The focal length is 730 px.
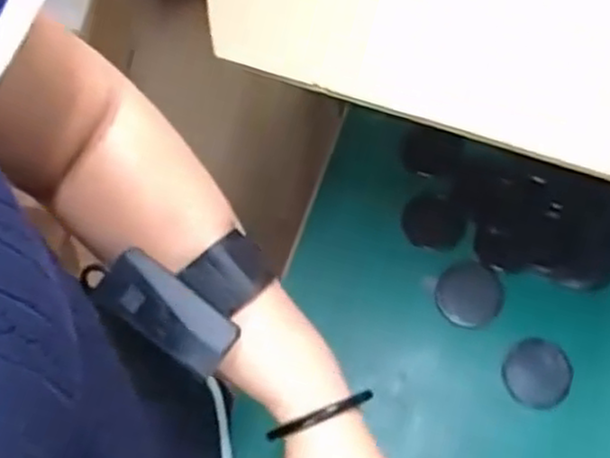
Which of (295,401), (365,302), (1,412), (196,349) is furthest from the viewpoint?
(365,302)

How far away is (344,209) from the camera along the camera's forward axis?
1.979ft

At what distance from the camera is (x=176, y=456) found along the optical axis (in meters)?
0.37

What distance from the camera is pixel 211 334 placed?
0.34 m

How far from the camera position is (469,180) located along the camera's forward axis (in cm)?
60.1

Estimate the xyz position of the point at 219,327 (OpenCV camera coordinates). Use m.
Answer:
(-0.041, 0.047, 0.348)

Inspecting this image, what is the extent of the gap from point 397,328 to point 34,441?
1.273ft

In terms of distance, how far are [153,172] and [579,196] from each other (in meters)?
0.36

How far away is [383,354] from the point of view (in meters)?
0.55

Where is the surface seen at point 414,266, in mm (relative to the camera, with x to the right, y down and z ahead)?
(88, 30, 581)

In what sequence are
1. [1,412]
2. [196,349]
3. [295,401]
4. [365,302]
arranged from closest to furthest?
[1,412]
[196,349]
[295,401]
[365,302]

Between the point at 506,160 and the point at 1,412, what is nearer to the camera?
the point at 1,412

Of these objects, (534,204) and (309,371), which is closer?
(309,371)

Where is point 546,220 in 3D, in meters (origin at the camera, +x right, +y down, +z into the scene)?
(0.195, -0.007, 0.583)

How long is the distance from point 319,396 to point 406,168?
283 mm

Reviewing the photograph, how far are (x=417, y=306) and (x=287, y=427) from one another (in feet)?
0.71

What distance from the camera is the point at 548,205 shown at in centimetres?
58.7

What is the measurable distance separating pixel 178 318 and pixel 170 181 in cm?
8.5

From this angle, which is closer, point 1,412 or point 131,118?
point 1,412

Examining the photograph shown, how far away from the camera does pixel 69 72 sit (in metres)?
0.34

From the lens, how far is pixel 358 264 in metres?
0.58

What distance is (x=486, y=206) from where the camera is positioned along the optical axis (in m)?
0.59

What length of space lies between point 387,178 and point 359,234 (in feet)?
0.18
